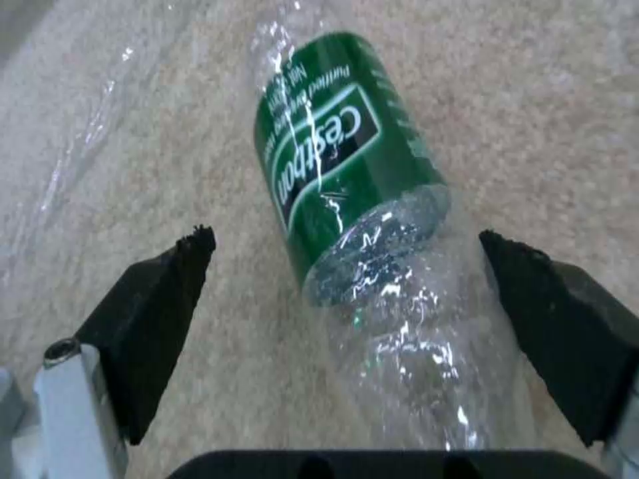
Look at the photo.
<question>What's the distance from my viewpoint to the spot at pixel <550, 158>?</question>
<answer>About 13.2cm</answer>
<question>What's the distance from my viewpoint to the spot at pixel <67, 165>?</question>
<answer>About 23.4cm</answer>
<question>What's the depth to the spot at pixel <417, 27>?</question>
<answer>About 17.2cm</answer>
